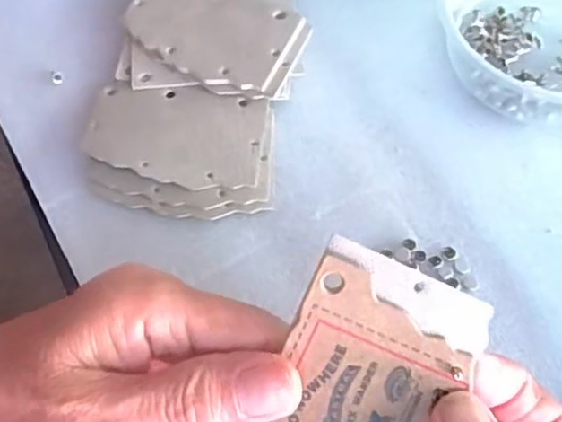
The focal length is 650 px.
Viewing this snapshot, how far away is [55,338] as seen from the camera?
19.0 cm

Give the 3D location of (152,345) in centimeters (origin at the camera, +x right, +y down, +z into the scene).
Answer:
(-3.8, 4.0, 19.4)

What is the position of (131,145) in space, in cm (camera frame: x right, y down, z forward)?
(-7.0, -3.0, 30.5)

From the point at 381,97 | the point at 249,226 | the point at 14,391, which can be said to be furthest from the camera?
the point at 381,97

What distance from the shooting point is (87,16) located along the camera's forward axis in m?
0.35

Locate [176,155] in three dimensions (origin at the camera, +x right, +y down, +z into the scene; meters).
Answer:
(-0.048, -0.025, 0.302)

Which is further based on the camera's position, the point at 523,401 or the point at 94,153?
the point at 94,153

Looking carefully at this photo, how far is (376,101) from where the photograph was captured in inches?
12.96

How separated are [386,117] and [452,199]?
0.177ft

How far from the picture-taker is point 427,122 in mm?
324

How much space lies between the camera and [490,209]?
0.992ft

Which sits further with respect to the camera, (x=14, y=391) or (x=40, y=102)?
(x=40, y=102)

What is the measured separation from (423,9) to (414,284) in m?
0.22

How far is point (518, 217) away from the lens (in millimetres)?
300

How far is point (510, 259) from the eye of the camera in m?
0.29

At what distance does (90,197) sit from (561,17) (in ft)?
0.85

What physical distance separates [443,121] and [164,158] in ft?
0.45

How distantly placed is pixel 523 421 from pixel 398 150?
150 mm

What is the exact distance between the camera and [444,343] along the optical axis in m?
0.19

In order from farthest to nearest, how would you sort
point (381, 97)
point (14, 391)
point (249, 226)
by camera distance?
point (381, 97) → point (249, 226) → point (14, 391)

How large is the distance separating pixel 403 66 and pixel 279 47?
67 mm

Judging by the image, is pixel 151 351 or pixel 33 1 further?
pixel 33 1

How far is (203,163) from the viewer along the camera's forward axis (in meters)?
0.30
